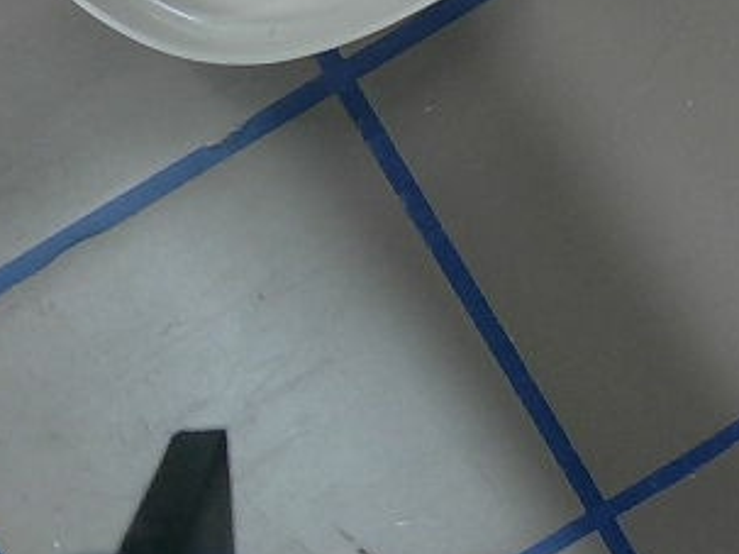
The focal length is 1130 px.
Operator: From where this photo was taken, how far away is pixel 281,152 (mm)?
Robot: About 473 mm
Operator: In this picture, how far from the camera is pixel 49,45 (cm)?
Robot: About 45.8 cm
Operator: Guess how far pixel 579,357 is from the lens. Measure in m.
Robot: About 0.502 m
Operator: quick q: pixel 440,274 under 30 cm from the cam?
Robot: No
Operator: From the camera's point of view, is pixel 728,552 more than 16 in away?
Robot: Yes
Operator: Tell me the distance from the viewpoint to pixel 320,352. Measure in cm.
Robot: About 48.9 cm
